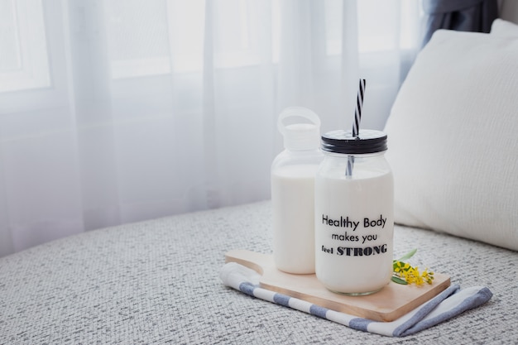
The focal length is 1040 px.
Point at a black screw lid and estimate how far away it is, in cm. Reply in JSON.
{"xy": [354, 143], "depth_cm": 113.0}
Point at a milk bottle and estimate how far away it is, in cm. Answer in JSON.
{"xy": [294, 191], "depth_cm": 121.7}
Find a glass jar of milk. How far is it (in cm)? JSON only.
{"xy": [354, 213], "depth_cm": 113.7}
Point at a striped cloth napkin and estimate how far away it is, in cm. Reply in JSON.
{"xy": [390, 329], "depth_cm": 111.4}
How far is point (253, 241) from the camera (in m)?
1.434
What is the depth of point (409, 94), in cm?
152.3
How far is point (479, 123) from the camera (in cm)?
138.7
